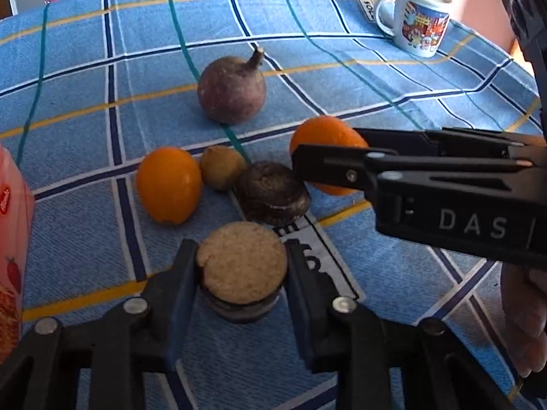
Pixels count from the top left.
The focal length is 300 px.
Question: How much jaw opening does the dark fruit at pixel x=233, y=90 require?
Answer: approximately 0.046 meters

Question: Out of the cloth at pixel x=84, y=84 and the small brown fruit at pixel x=222, y=164, which one is the farther away?
Answer: the cloth

Question: In this picture, how far from the camera is the dark fruit at pixel x=233, y=90?
Answer: approximately 0.190 meters

